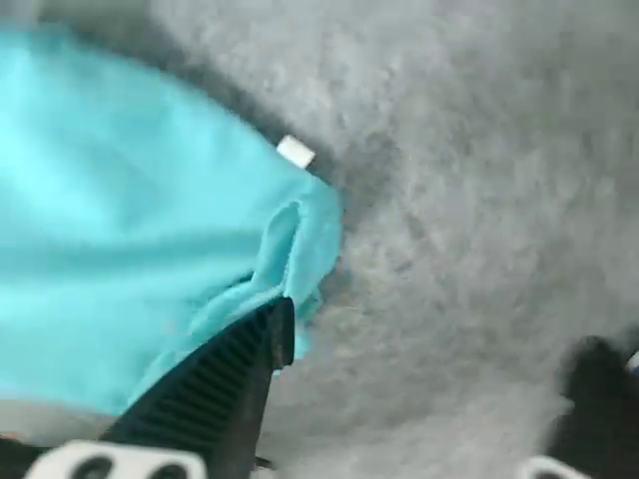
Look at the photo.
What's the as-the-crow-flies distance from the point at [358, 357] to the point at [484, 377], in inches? 2.7 inches
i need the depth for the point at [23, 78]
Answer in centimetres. 16.1 centimetres
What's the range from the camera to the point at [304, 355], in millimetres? 236 millimetres
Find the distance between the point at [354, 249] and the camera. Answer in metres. 0.209 metres
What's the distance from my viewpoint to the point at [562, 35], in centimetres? 16.6 centimetres
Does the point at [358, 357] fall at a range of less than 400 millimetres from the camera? yep
